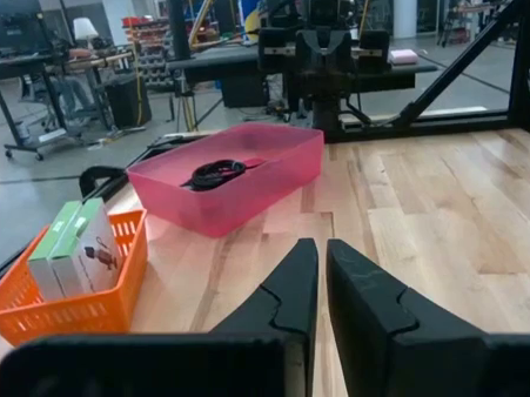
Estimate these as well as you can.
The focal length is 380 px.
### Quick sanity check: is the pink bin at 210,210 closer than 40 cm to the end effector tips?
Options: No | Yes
Yes

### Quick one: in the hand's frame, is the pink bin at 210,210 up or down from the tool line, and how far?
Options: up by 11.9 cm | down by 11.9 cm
down by 11.9 cm

